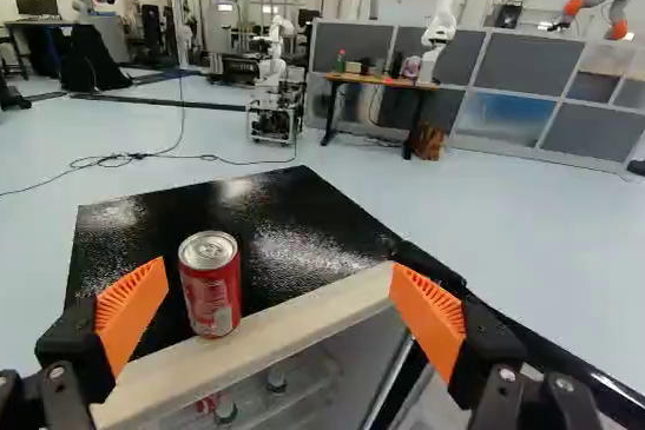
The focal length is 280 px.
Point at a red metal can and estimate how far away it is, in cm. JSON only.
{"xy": [209, 295], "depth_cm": 26.4}
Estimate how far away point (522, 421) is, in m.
0.10
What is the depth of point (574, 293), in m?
1.47
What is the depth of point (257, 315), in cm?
33.0
